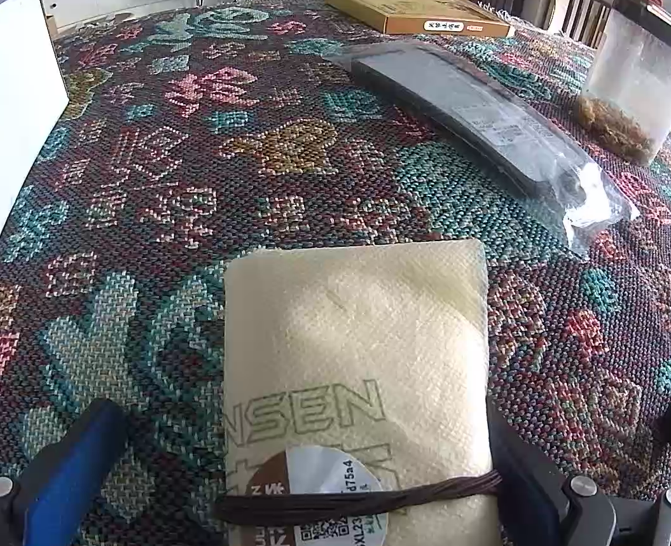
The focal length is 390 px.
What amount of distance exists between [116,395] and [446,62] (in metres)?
0.295

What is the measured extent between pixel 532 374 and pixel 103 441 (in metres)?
0.140

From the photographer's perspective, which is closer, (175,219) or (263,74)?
(175,219)

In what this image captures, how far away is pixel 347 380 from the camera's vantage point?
0.277 feet

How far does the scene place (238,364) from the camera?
0.288 feet

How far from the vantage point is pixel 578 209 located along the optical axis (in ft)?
0.547

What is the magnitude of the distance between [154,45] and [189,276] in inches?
11.21

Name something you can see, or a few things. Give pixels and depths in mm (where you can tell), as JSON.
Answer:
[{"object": "flat yellow box", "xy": [418, 14], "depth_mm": 324}, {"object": "clear plastic bag", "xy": [481, 119]}, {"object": "folded pale yellow cloth", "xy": [354, 361], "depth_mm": 87}]

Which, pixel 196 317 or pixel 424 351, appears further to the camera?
pixel 196 317

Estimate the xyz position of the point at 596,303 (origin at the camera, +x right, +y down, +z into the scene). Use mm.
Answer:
(119, 12, 148)

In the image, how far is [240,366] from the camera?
3.43 inches

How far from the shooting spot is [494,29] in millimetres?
367

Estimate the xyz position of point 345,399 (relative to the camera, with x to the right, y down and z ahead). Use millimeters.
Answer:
(2, 27, 82)

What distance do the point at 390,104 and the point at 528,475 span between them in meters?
0.218

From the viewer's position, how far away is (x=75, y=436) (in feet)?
0.248

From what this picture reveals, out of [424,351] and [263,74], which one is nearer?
[424,351]

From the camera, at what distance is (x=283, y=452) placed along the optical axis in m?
0.074

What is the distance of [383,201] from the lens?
17.1cm
